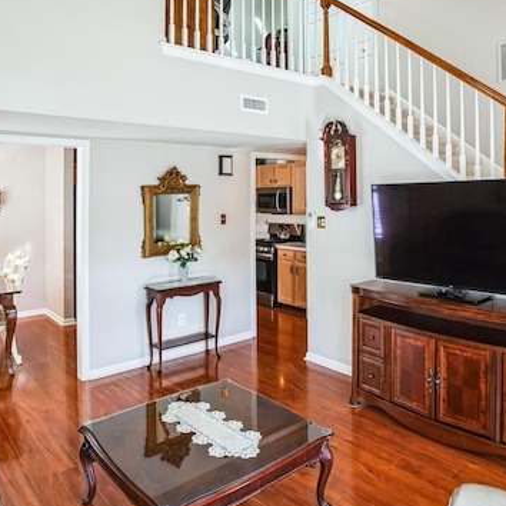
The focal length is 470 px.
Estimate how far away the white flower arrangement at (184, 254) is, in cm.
489.8
